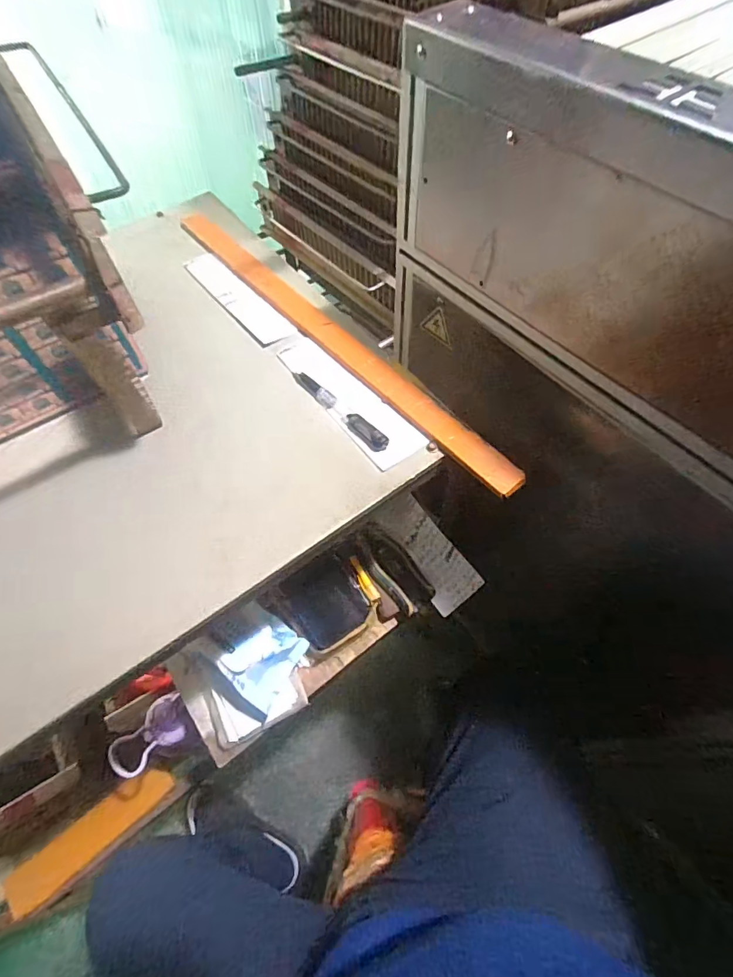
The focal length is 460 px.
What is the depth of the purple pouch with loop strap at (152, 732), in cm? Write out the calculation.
Opposite edges: (113, 772), (183, 705)
Physical size ≈ 13.3 cm
Size in the image = sqrt((183 - 113)^2 + (772 - 705)^2) = 97 px
Distance = focal length * physical size / size in the image = 460 * 13.3 / 97 = 63.1 cm
